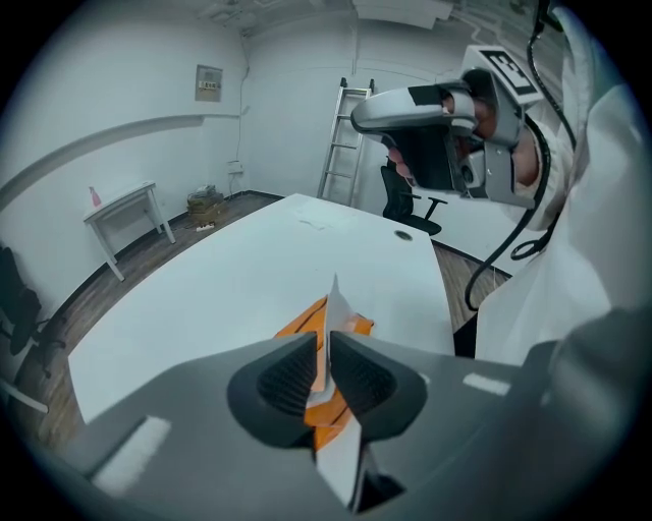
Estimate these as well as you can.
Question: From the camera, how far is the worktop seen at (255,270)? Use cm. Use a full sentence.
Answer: Measured from the camera, the worktop seen at (255,270) is 26.9 centimetres away.

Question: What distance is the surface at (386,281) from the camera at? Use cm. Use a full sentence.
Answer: The distance from the camera to the surface at (386,281) is 28.3 centimetres.

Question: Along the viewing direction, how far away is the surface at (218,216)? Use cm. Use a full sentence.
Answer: The range from the camera to the surface at (218,216) is 177.4 centimetres.

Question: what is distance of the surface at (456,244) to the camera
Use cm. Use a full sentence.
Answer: Looking through the camera, the surface at (456,244) is about 175.4 centimetres away.

